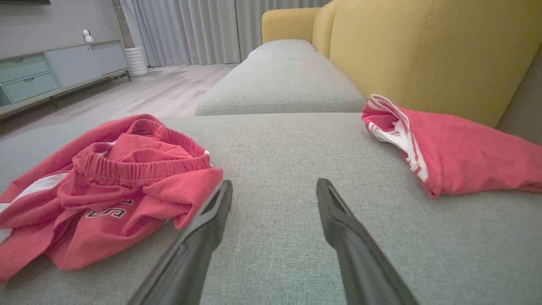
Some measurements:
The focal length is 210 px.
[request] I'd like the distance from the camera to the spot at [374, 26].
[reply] Somewhere near 66.1 cm.
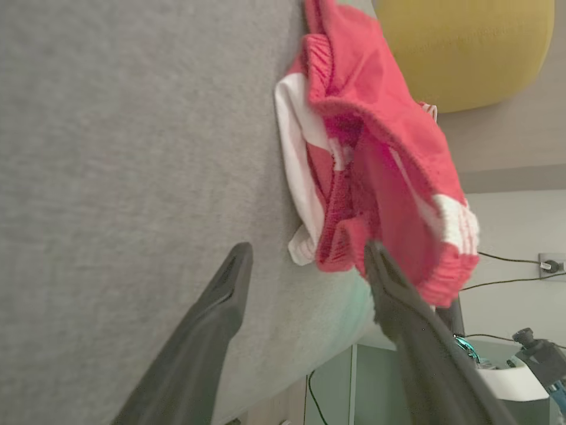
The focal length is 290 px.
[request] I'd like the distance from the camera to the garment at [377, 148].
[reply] Somewhere near 15.2 cm.
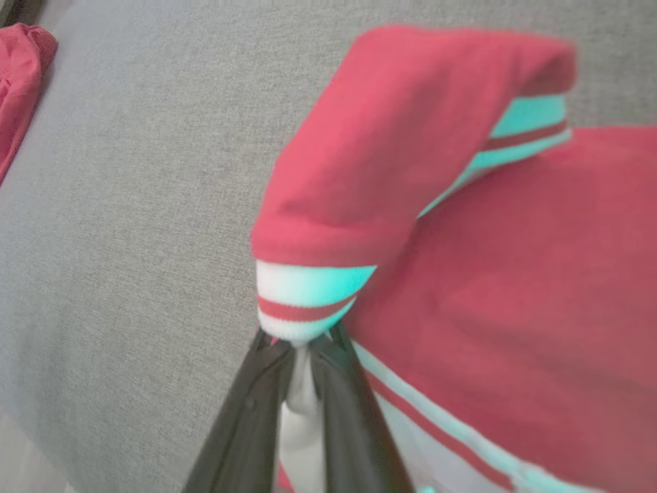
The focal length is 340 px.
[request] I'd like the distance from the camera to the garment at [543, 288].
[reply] Somewhere near 10.4 cm.
